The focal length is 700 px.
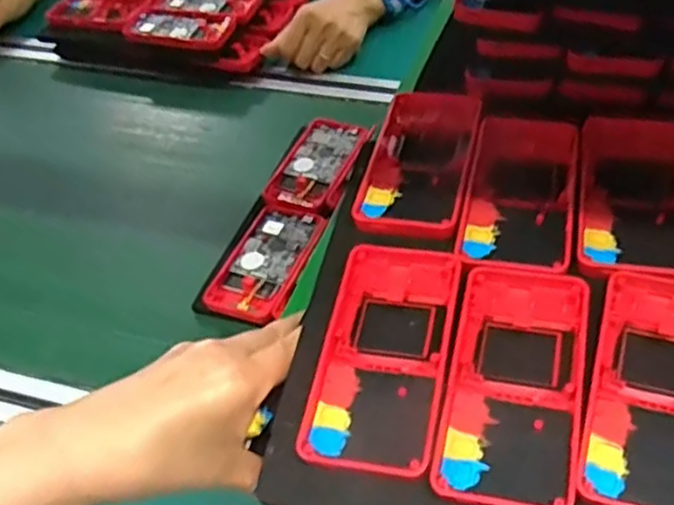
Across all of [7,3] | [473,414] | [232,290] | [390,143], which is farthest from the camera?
[7,3]

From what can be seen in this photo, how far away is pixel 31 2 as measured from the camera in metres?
1.048

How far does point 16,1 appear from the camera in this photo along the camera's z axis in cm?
103.5

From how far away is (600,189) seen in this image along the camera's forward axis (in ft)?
1.341

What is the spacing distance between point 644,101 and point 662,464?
265mm

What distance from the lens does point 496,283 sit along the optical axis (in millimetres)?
364

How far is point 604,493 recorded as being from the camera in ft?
0.949

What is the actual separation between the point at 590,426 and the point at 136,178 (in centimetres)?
98.5

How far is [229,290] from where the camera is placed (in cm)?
61.6

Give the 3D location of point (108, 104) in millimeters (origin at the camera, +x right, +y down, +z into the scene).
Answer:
(-321, -210, 1020)

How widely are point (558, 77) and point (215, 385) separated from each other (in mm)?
316

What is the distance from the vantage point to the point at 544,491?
0.965ft

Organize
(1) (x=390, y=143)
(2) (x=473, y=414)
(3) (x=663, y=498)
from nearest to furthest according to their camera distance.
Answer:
(3) (x=663, y=498) < (2) (x=473, y=414) < (1) (x=390, y=143)

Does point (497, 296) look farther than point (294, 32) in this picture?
No

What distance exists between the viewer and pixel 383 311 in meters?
0.375

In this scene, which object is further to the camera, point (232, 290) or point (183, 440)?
point (232, 290)

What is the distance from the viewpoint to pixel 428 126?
1.536ft

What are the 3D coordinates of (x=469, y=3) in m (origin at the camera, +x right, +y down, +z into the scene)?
(0.090, -0.169, 0.471)

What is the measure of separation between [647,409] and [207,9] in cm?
76.5

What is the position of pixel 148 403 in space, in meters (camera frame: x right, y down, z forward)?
(-0.087, 0.071, 0.332)

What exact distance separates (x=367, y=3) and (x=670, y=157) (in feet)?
1.836

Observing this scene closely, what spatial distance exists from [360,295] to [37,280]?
3.139 feet

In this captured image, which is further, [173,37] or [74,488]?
[173,37]
